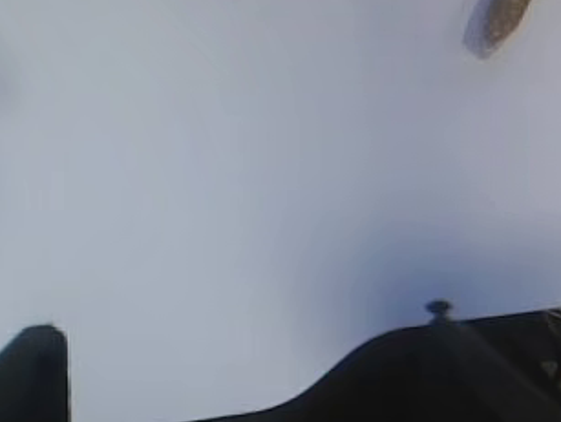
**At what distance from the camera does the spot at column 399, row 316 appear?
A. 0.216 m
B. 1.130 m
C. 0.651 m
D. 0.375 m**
D

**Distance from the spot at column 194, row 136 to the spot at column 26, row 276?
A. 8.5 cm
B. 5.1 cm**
A

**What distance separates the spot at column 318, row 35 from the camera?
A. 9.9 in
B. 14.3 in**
B

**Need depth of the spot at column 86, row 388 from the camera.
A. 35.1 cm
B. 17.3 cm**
A

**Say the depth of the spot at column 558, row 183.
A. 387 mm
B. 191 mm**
A

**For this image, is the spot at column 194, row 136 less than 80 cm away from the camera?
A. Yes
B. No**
A

